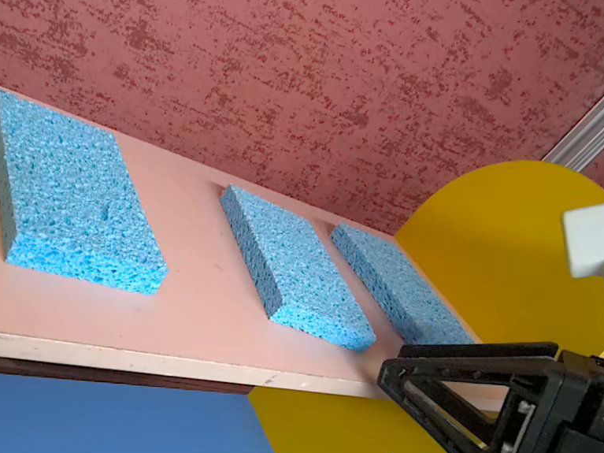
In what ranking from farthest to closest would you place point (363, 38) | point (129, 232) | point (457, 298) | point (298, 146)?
1. point (298, 146)
2. point (363, 38)
3. point (457, 298)
4. point (129, 232)

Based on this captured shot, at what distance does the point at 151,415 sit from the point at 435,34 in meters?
0.49

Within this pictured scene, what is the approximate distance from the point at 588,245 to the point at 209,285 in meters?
0.18

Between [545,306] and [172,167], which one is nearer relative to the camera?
[172,167]

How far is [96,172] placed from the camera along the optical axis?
0.895 feet

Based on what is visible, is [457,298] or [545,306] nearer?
[545,306]

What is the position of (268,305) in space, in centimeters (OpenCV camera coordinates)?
(-2.1, 4.3, 31.7)

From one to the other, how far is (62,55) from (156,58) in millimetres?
91

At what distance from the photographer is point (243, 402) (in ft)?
2.22

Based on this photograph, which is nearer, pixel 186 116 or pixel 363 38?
pixel 186 116

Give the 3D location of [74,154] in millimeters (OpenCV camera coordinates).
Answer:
(-121, -38, 272)

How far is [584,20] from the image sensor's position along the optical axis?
0.78 meters

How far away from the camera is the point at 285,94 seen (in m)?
0.63

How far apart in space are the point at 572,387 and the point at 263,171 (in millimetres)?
453

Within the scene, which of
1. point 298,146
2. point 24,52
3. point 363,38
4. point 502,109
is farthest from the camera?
point 502,109

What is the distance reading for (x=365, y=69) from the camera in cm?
66.1

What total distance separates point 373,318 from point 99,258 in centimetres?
23.8

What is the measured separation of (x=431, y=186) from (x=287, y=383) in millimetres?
592

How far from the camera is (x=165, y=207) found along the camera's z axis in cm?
33.5

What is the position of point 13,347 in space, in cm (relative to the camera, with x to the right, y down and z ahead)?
(-10.7, 4.1, 17.6)

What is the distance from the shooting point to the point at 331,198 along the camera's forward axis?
2.503 ft

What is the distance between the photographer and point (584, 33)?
79.2cm

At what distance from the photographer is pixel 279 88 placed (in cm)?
61.9
